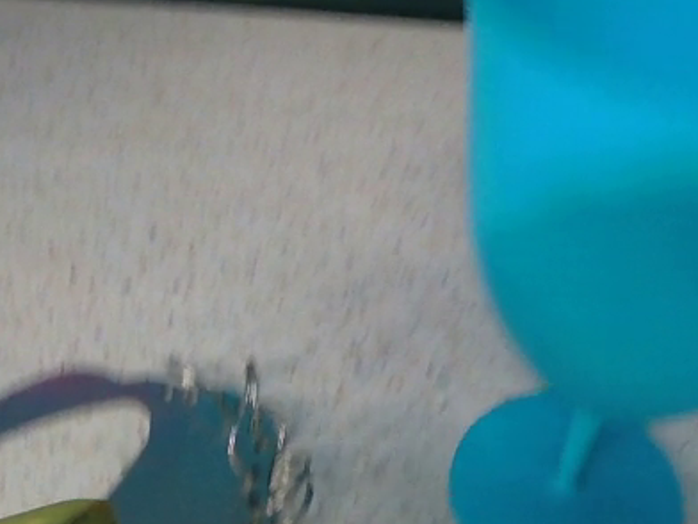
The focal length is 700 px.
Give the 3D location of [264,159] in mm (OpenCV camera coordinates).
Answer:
(-41, -51, 356)

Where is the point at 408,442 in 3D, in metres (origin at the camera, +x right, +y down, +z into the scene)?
(0.021, 0.061, 0.235)

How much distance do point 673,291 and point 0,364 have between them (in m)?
0.251

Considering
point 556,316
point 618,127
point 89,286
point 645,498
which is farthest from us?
point 89,286

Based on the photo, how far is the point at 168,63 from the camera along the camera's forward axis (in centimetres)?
43.1

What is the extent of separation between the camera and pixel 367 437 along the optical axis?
0.239 metres

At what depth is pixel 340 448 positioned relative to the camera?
236 millimetres

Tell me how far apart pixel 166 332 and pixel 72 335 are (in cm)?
3.6

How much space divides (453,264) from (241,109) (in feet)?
0.534

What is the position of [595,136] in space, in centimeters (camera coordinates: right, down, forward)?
(3.0, -1.6, 8.3)

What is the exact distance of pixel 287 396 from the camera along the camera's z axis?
0.253 m

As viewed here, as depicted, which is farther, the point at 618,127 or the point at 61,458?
the point at 61,458

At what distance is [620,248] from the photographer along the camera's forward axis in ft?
0.311

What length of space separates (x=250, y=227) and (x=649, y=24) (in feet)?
0.717

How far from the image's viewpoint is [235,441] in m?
0.241

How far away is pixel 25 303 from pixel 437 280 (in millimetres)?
166

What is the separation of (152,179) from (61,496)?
0.164 m

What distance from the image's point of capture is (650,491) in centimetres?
21.1

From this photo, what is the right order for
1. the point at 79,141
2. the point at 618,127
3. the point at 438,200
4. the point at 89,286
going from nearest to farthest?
the point at 618,127 → the point at 89,286 → the point at 438,200 → the point at 79,141

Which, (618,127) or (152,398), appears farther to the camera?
(152,398)

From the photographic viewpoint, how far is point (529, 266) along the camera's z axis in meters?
0.114

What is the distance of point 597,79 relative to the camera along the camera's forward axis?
0.080 m

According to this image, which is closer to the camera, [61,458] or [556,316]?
[556,316]
